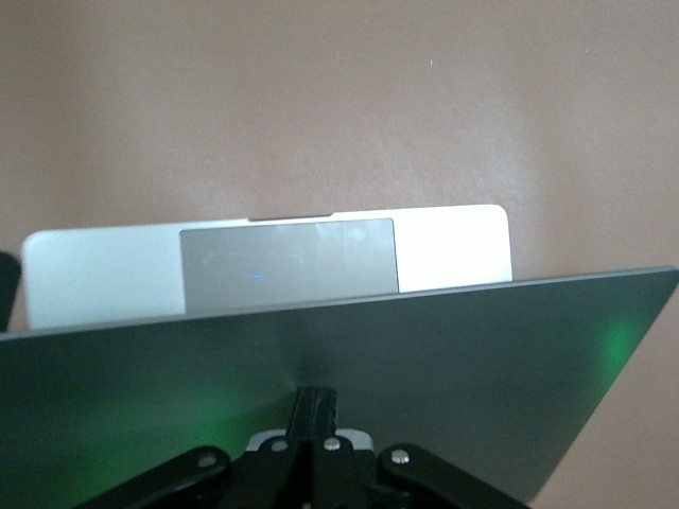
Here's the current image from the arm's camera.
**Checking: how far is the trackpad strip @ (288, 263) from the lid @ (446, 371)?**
Approximately 117 millimetres.

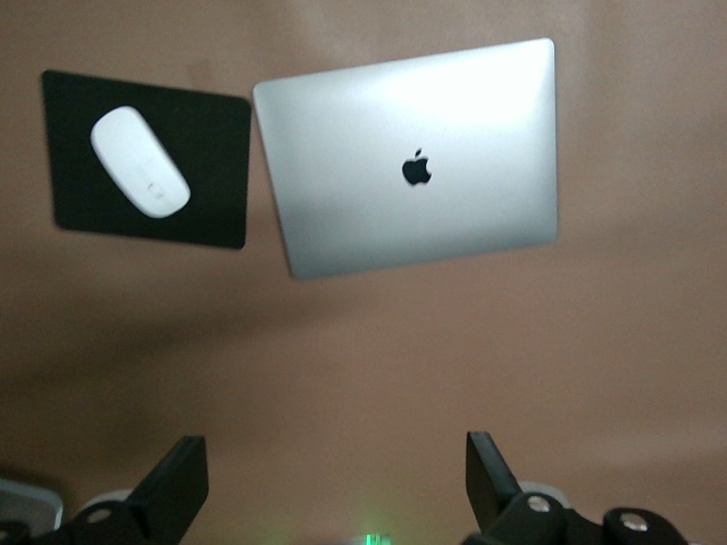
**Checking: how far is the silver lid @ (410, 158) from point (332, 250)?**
Approximately 131 millimetres.

